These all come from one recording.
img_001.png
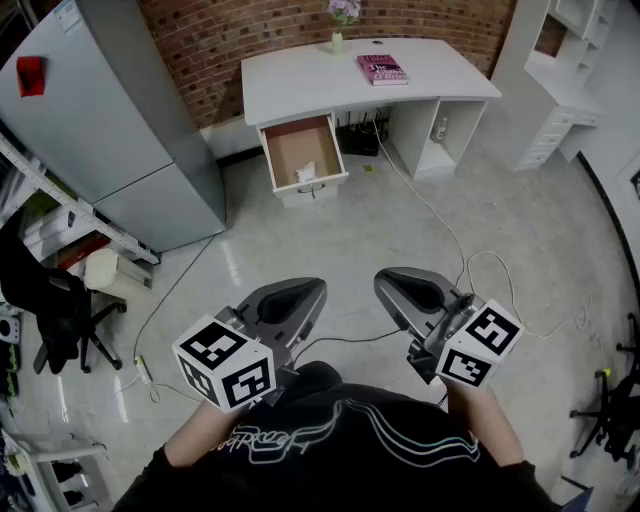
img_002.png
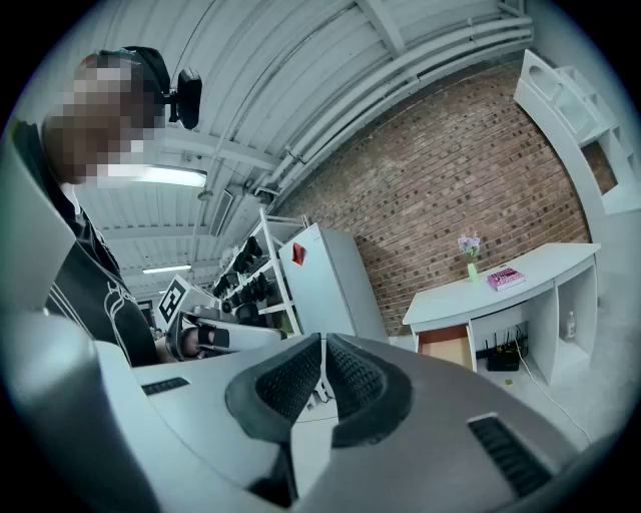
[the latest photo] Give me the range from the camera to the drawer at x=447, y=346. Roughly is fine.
0.7 meters from the camera.
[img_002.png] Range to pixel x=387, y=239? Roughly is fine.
Roughly 1.4 meters from the viewpoint.
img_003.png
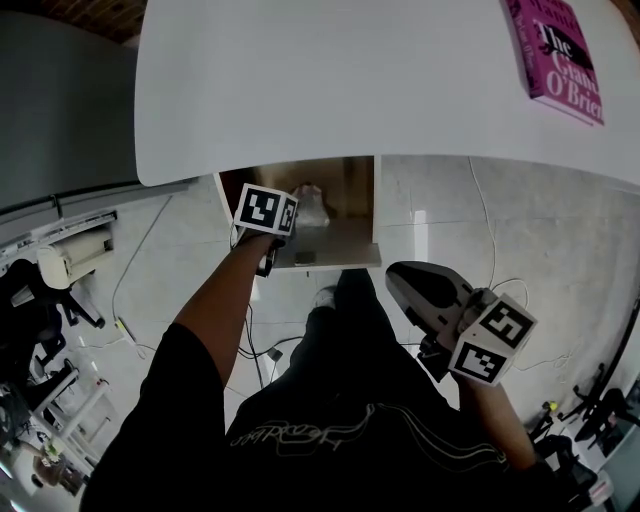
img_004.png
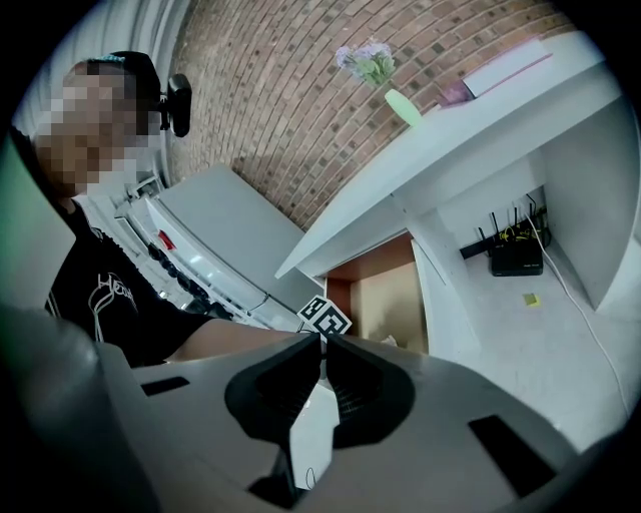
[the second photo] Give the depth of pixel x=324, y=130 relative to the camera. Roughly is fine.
Maybe 1.4 meters.
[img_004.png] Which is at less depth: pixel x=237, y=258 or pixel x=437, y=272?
That would be pixel x=437, y=272.
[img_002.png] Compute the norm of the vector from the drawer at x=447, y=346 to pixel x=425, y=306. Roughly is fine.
Around 0.3 meters.
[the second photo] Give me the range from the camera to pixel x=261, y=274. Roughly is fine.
Approximately 1.5 meters.
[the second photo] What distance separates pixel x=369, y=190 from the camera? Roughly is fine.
Estimated at 1.5 meters.
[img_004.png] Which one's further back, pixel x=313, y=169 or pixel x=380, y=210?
I think pixel x=313, y=169.
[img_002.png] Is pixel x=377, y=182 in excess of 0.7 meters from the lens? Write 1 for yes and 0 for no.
1
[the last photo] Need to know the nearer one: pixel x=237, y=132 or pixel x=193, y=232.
Pixel x=193, y=232 sits closer.
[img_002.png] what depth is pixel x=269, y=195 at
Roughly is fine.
Looks like 2.2 meters.
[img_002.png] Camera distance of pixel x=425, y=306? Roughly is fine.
It's 0.9 meters away.
